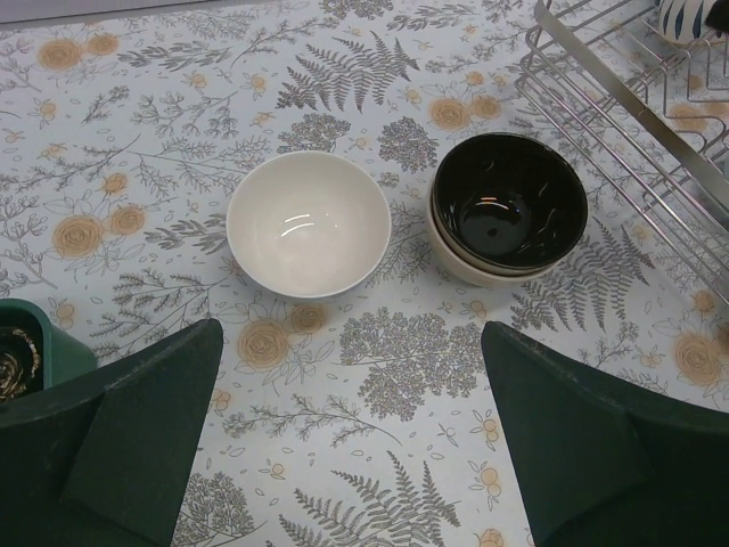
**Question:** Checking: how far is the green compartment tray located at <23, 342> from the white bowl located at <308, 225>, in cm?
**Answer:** 20.7cm

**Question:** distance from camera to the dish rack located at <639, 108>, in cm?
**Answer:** 32.4cm

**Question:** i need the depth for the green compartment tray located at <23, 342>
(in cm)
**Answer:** 26.4cm

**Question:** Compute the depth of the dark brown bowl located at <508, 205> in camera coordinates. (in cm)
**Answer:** 36.4cm

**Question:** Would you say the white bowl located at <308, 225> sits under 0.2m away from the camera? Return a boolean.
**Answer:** False

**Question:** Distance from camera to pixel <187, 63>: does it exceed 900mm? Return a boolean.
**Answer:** False

